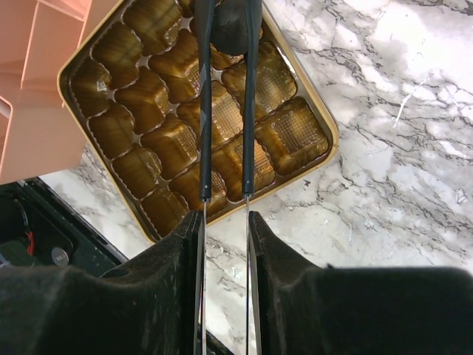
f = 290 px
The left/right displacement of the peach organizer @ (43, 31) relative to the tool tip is 16.1 cm left.
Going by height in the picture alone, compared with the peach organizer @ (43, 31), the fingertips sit lower.
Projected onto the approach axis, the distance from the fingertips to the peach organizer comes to 17.5 cm.
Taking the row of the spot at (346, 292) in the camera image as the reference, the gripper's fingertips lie above it.
